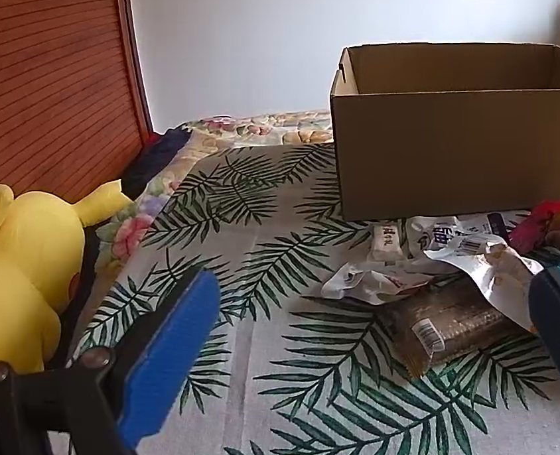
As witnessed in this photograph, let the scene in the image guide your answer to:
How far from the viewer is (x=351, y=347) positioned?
25.4cm

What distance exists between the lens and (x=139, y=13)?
1966 millimetres

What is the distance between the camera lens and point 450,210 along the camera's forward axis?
13.70 inches

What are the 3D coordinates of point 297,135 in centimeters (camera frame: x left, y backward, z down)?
(-5.1, -122.9, -28.0)

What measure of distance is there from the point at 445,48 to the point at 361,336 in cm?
39.5

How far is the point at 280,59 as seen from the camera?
202.3cm

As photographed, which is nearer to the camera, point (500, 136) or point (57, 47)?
point (500, 136)

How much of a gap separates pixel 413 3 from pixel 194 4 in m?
1.164

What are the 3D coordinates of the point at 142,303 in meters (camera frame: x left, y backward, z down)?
(0.115, -0.320, 0.064)

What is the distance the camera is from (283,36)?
1952mm

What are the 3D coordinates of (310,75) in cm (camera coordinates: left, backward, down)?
(-14.3, -205.1, -79.6)

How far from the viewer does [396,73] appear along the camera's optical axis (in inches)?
19.34

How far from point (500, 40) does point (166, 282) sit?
2160mm

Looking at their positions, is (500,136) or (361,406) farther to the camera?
(500,136)

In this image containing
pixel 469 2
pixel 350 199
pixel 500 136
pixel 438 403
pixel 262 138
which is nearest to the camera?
pixel 438 403

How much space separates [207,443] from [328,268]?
0.556ft

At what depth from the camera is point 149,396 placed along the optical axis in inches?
3.16

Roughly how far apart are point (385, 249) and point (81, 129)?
90.6cm

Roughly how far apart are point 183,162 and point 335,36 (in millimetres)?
1304

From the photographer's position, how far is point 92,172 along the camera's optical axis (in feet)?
3.253

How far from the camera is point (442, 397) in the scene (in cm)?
20.7

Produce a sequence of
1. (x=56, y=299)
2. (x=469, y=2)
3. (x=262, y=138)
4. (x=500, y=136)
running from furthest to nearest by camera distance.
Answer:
(x=469, y=2), (x=262, y=138), (x=56, y=299), (x=500, y=136)
